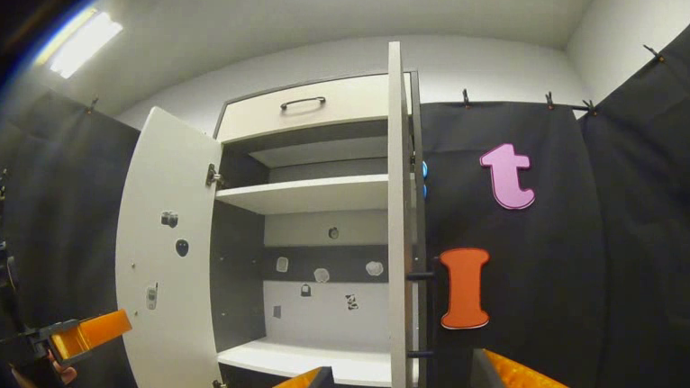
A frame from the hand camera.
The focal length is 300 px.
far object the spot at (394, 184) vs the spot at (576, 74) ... The spot at (576, 74)
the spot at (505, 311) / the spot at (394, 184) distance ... 0.579 m
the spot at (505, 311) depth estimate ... 0.562 m
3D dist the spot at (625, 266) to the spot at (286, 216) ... 0.882 m
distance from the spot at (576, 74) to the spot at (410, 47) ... 0.964 m
